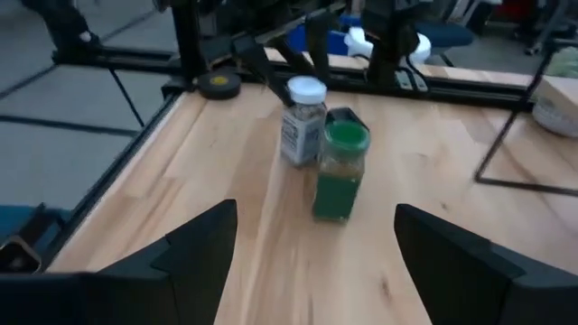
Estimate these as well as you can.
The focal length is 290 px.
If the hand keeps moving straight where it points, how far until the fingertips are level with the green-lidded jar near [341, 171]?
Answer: 6.2 in
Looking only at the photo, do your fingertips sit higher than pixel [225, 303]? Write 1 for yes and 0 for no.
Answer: 1
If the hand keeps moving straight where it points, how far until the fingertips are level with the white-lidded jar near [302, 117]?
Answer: 9.7 in
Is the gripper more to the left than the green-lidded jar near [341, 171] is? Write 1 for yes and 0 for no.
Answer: 1
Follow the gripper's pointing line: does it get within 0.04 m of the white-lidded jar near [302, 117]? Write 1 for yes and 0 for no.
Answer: 1
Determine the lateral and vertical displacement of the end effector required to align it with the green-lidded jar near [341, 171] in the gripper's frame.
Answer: right 1.5 in / down 1.8 in
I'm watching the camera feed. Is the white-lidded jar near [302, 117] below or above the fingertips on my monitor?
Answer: above
